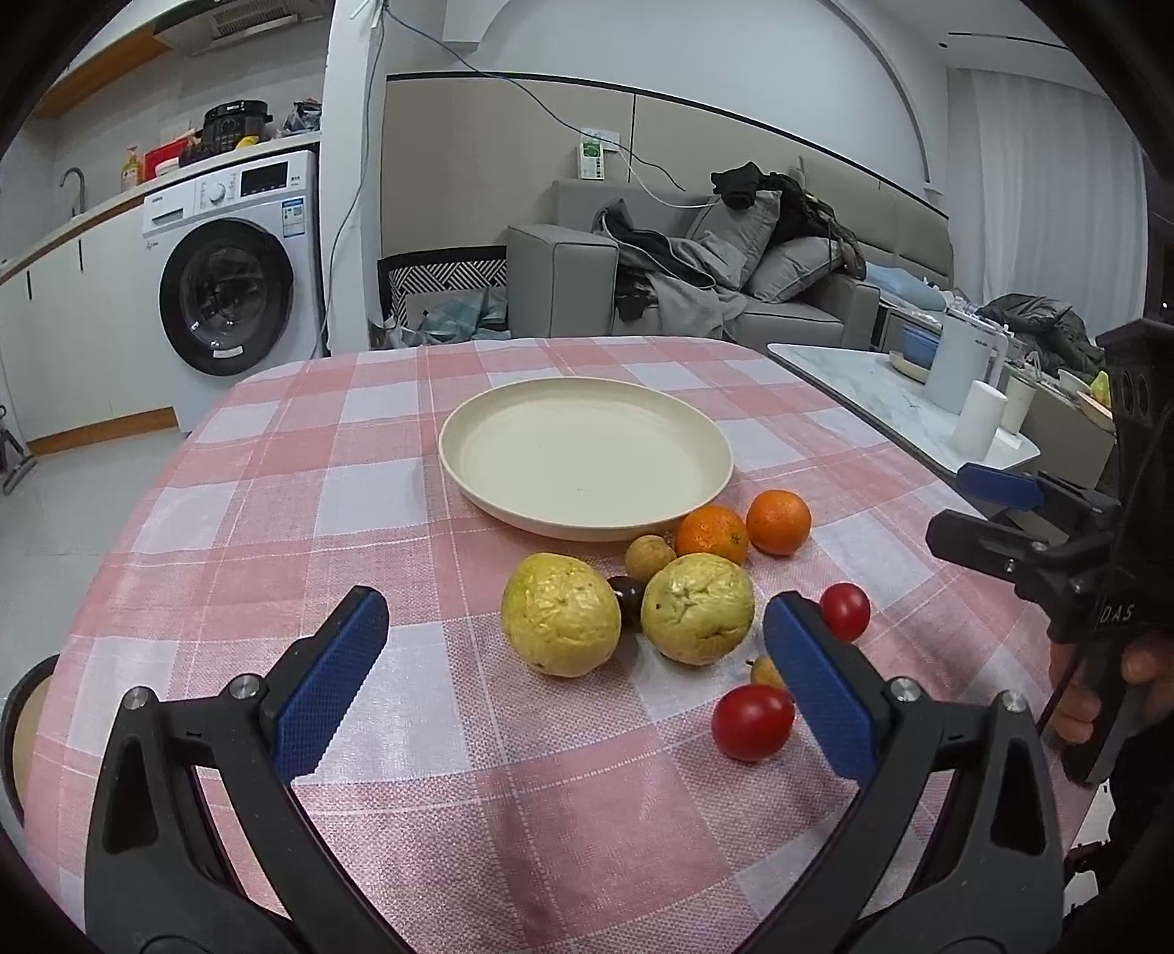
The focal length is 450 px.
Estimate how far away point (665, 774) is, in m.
0.14
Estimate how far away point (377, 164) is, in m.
1.25
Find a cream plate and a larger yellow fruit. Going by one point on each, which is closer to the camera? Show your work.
Cream plate: pixel (564, 459), depth ≈ 31.6 cm
Larger yellow fruit: pixel (560, 610), depth ≈ 15.7 cm
Comparison: 15.7 < 31.6
Closer to the camera: larger yellow fruit
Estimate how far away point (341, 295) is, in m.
1.15
